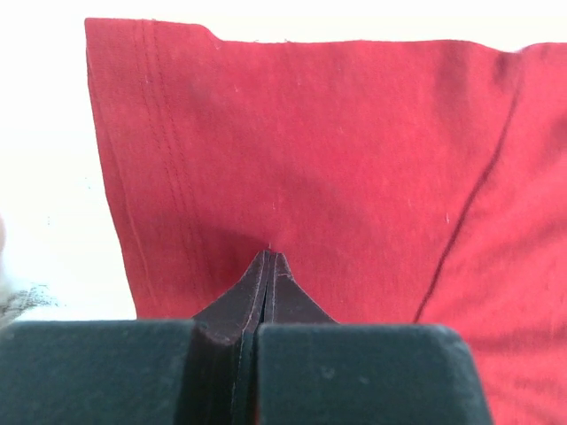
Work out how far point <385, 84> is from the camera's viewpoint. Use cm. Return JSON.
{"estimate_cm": 14.3}
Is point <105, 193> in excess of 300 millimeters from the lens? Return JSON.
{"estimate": false}
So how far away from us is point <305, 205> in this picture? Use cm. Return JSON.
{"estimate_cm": 14.7}
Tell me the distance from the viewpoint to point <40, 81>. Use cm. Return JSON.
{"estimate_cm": 12.0}
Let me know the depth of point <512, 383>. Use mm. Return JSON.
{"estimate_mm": 192}
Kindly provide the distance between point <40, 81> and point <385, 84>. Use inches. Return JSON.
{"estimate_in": 5.1}
